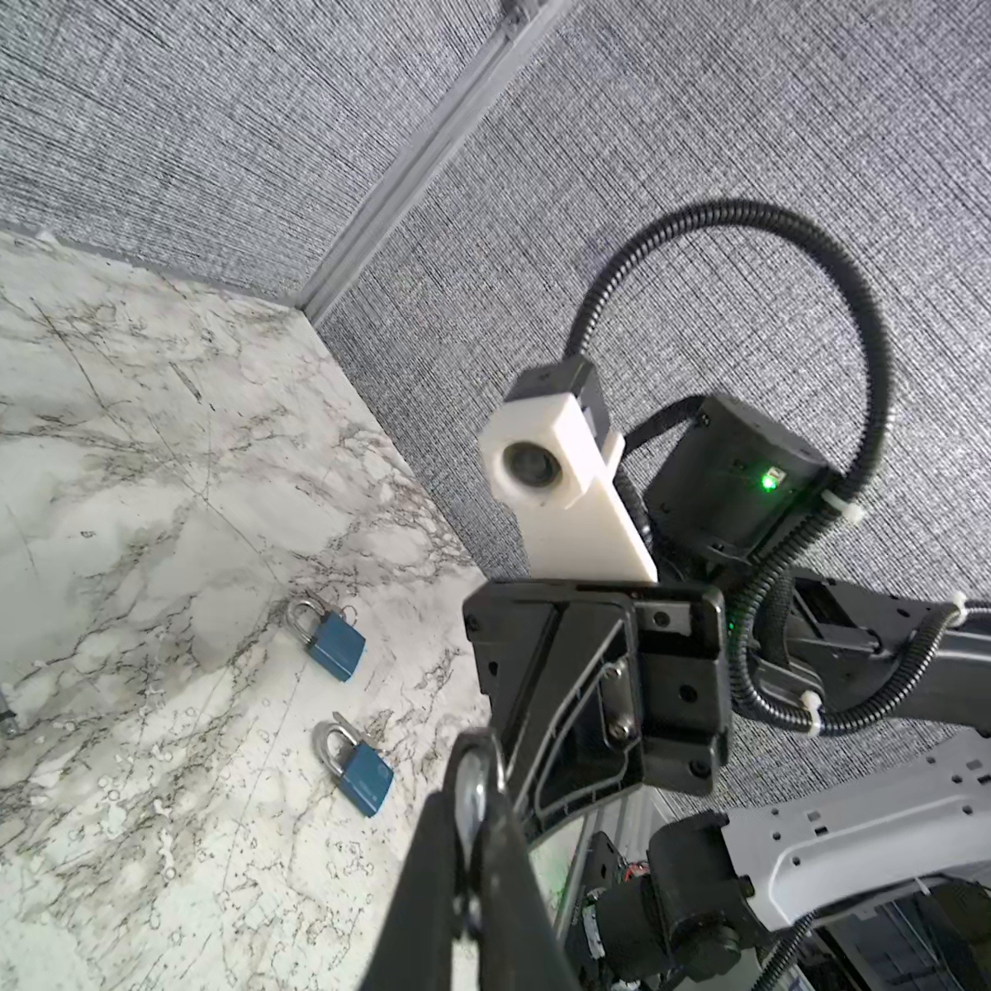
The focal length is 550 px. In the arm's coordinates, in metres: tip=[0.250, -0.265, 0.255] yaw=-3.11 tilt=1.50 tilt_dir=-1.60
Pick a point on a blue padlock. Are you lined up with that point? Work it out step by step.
Blue padlock: pixel (335, 642)
Going straight down, the gripper lands at: (457, 828)
Offset right in the picture: about 0.089 m (as if seen from straight overhead; perspective puts the point's pixel left of the landing spot)
Offset up in the picture: about 0.269 m
Picture right, in the arm's axes = (cos(yaw), sin(yaw)) = (cos(-3.11), sin(-3.11)) = (-1.000, -0.032)
Picture up, in the arm's axes = (-sin(yaw), cos(yaw)) = (0.032, -1.000)
Move = offset right * picture right + offset up * picture up = 0.089 * (-1.000, -0.032) + 0.269 * (0.032, -1.000) = (-0.080, -0.272) m
Goal = tip + move = (0.250, -0.265) + (-0.080, -0.272) = (0.170, -0.537) m
Distance to move = sqrt((-0.080)^2 + (-0.272)^2) = 0.284 m
Lined up (within 0.02 m)? 0.284 >= 0.02, so no
